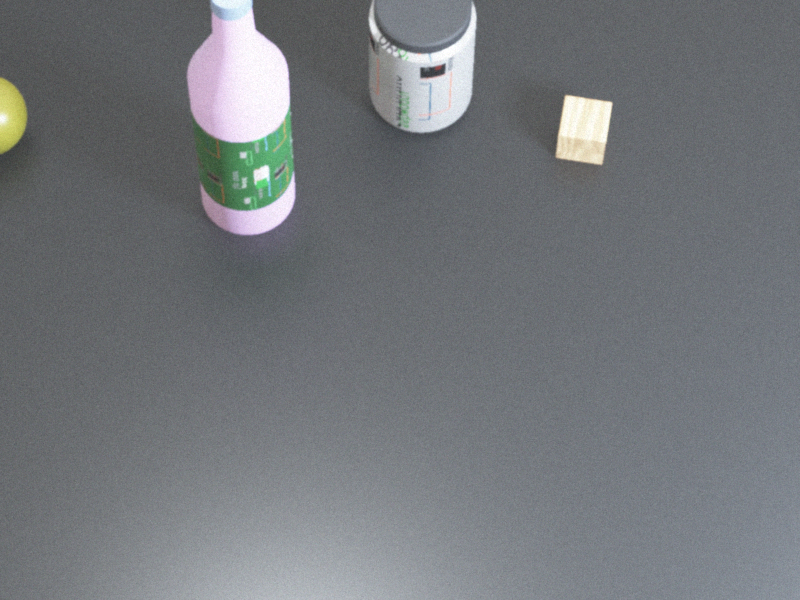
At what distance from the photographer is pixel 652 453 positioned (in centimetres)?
208.7

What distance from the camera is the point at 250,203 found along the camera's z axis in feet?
6.970

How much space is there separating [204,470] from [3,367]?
0.604 feet

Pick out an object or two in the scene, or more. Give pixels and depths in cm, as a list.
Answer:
- bottle (241, 123): 201.2 cm

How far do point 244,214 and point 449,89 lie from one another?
0.637 feet

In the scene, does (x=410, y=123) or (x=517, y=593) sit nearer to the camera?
(x=517, y=593)

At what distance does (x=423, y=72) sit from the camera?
212.4cm

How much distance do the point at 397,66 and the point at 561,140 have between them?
0.154 m

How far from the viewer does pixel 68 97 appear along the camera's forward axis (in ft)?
7.309

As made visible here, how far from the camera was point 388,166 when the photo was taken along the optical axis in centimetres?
220.0

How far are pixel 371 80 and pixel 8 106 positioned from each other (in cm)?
29.6

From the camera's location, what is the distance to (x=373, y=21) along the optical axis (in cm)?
212.4

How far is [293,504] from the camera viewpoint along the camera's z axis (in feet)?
6.777

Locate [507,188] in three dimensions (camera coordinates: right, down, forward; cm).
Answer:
(8.8, -9.1, 219.2)

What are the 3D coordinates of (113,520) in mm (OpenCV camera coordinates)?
(-220, 170, 2059)

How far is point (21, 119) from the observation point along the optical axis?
216.9cm
